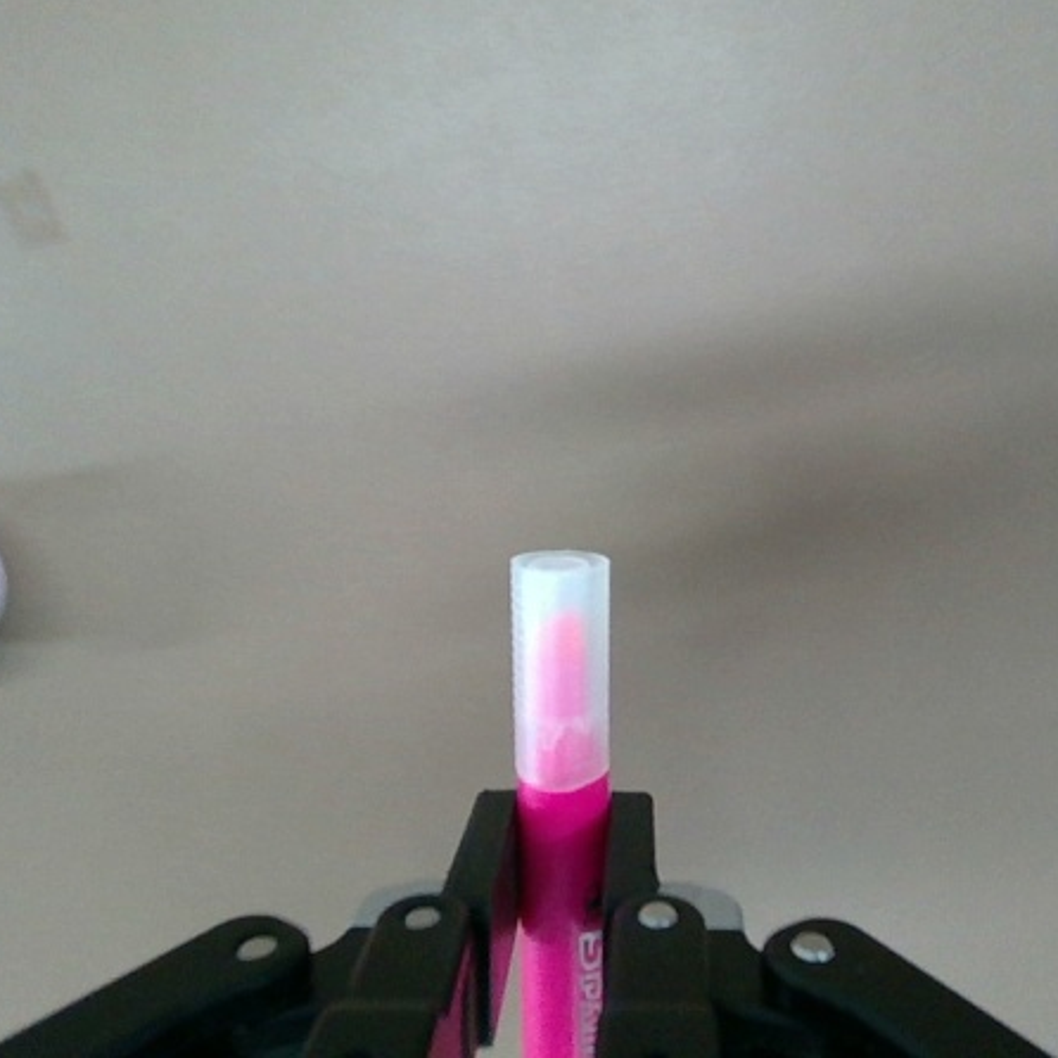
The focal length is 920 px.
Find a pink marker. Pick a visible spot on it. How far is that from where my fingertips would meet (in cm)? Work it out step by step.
Where the fingertips would meet: pixel (561, 846), depth: about 16.4 cm
Pink marker: pixel (561, 606), depth: about 14.4 cm
Forward = object depth - fingertip depth = 14.4 - 16.4 = -2.0 cm
Right of the fingertips: about 0.1 cm
Down from the fingertips: about -4.6 cm
Straight-line distance = sqrt(forward^2 + right^2 + down^2) = sqrt((-2.0)^2 + 0.1^2 + (-4.6)^2) = 5.0 cm
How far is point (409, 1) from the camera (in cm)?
35.0
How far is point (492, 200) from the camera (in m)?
0.370
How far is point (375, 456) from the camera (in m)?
0.405
